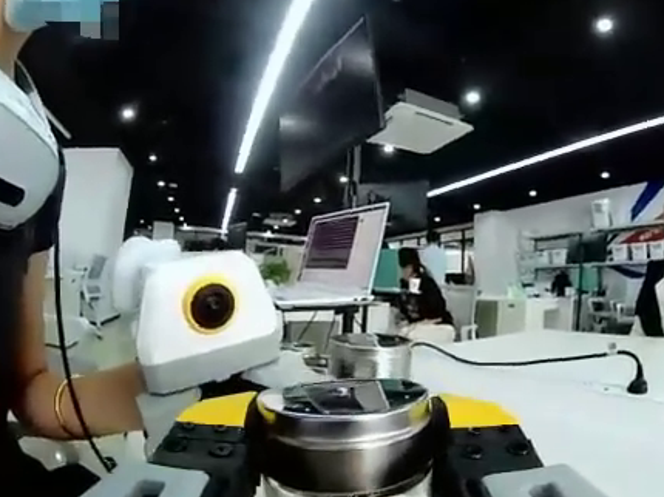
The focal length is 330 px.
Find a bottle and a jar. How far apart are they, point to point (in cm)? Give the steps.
Bottle: at (343, 437), depth: about 8.0 cm
Jar: at (371, 357), depth: about 18.6 cm
Gap across the image: about 1.9 cm
Depth gap = 18.6 - 8.0 = 10.6 cm
Total distance = sqrt(gap across the image^2 + depth gap^2) = sqrt(1.9^2 + 10.6^2) = 10.8 cm
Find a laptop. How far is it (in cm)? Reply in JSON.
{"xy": [335, 244], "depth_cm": 95.6}
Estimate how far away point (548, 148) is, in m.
3.424
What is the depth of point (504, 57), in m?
2.378
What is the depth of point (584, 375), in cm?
43.4
